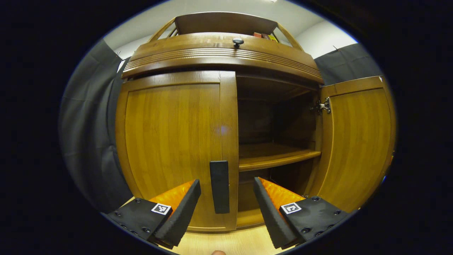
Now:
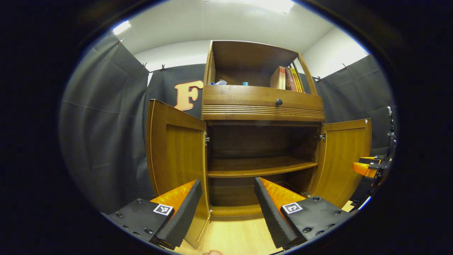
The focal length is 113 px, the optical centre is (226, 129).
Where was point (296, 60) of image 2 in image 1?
[277, 30]
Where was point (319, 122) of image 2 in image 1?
[315, 83]
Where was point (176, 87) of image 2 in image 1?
hidden
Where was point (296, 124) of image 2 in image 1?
[277, 78]
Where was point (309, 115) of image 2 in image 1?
[297, 69]
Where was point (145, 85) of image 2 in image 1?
[114, 72]
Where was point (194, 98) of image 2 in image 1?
hidden
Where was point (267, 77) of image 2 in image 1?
hidden
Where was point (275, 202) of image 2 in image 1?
on the gripper
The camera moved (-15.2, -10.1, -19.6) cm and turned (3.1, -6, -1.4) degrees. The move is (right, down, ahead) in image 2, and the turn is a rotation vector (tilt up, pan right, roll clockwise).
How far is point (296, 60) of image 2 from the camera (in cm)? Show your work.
Same point in image 1: (277, 30)
Lens distortion: too large to triangulate
Depth by eye ≈ 61.4 cm
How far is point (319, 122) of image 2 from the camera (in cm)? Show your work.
Same point in image 1: (315, 83)
Lens distortion: too large to triangulate
Depth by eye ≈ 41.5 cm
